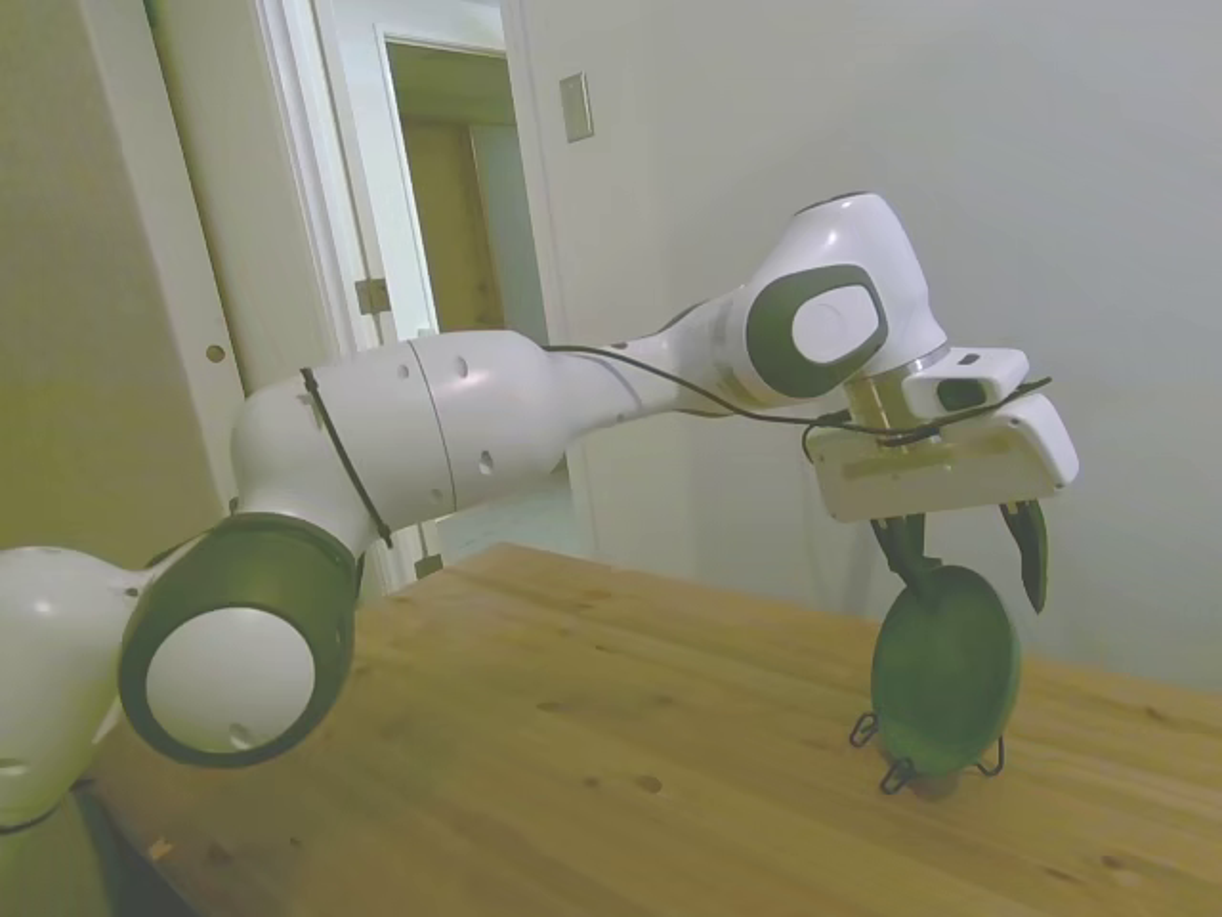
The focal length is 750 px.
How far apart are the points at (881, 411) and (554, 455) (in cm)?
25.8
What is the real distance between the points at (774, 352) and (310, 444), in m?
0.29
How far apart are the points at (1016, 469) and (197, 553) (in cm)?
52.1
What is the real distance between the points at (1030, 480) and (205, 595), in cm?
52.1
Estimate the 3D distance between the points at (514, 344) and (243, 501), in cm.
17.4
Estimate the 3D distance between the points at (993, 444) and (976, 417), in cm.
2.9
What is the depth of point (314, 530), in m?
0.39
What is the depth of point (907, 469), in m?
0.60
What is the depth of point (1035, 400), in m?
0.52
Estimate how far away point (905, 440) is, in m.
0.57
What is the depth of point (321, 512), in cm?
40.4
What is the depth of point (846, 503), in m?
0.65
